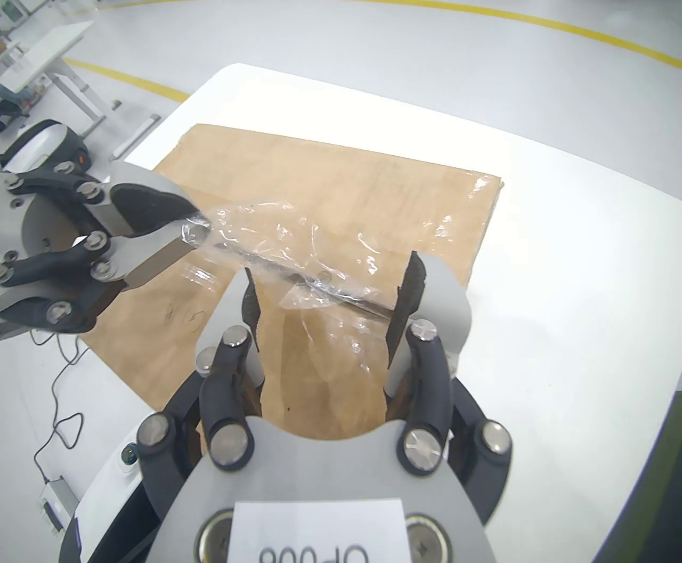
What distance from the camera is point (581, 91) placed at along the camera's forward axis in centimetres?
106.8

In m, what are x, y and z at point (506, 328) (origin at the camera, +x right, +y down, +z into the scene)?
(0.192, 0.063, 0.276)

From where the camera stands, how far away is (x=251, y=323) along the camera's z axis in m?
0.103

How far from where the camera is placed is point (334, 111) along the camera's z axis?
0.471 metres

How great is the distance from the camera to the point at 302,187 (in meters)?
0.203

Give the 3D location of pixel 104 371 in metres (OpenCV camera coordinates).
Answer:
(-1.010, 0.440, 1.062)

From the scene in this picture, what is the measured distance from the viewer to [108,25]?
300.9cm

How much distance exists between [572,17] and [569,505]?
2322 millimetres

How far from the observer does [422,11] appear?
1.535 metres

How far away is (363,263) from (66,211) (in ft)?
0.535

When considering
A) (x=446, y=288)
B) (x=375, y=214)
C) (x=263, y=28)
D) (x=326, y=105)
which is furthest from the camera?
(x=263, y=28)

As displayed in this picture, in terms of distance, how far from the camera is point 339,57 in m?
1.525

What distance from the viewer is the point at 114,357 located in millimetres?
185

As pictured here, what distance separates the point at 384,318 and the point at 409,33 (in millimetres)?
2041

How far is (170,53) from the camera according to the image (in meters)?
2.091

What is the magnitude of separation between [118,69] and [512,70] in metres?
3.297

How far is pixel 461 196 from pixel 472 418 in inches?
5.61

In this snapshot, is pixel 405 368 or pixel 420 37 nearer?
pixel 405 368

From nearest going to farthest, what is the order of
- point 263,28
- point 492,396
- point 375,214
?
point 375,214 → point 492,396 → point 263,28

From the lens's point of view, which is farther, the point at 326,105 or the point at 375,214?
the point at 326,105

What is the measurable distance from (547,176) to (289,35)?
2207 mm

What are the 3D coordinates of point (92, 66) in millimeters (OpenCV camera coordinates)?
(-2634, -2241, 2481)

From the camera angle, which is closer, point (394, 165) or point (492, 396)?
point (394, 165)
